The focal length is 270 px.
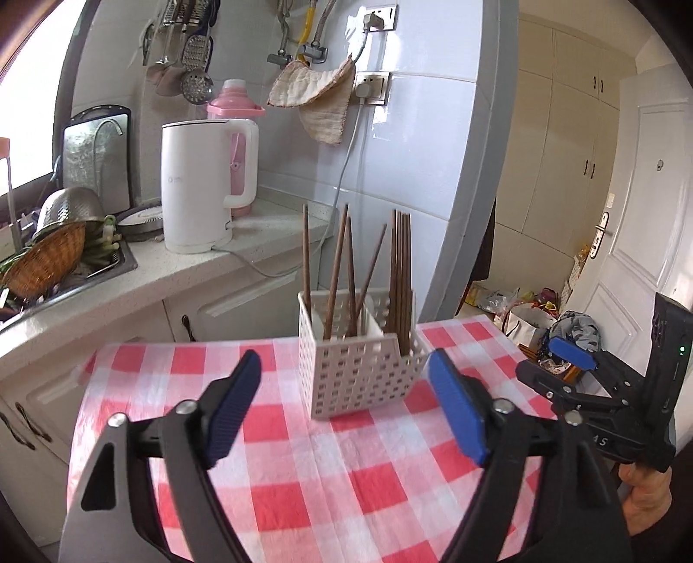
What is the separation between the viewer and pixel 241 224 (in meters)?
0.612

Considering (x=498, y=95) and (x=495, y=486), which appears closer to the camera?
(x=495, y=486)

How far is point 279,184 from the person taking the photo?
785mm

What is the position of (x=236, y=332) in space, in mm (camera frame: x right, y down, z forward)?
(-265, 115, 608)

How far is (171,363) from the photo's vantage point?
34.2 cm

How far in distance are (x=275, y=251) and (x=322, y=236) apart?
0.515 ft

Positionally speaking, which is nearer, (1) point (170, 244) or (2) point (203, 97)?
(1) point (170, 244)

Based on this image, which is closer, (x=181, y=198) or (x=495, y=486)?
(x=495, y=486)

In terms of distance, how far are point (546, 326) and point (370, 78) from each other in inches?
71.52

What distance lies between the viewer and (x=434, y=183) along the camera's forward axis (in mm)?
508

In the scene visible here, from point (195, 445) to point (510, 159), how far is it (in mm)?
2401

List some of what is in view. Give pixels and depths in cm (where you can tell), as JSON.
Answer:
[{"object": "white kettle", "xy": [203, 186], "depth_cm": 40.9}, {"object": "white perforated utensil basket", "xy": [359, 372], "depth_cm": 28.0}, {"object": "red-and-white checked tablecloth", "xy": [302, 467], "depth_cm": 25.5}, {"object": "wicker basket", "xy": [43, 264]}, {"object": "pink thermos", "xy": [236, 113], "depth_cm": 46.9}, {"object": "cloth", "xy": [320, 95], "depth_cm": 50.5}]

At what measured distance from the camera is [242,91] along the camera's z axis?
1.670 feet

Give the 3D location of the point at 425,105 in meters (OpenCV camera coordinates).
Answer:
(0.167, -0.376, 0.448)

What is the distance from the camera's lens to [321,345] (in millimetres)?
238

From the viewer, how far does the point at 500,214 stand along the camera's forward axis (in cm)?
192.5

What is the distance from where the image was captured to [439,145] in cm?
46.8

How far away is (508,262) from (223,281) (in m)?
2.258
